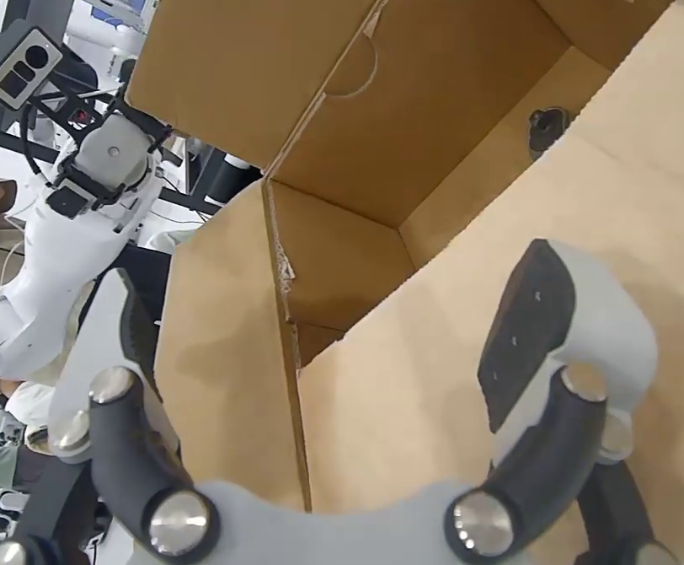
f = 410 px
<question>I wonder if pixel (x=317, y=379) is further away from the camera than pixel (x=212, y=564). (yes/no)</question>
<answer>yes</answer>
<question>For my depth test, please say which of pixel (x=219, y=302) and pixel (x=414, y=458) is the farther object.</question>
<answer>pixel (x=219, y=302)</answer>
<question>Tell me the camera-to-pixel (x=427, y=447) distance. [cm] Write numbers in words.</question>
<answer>fifteen centimetres</answer>
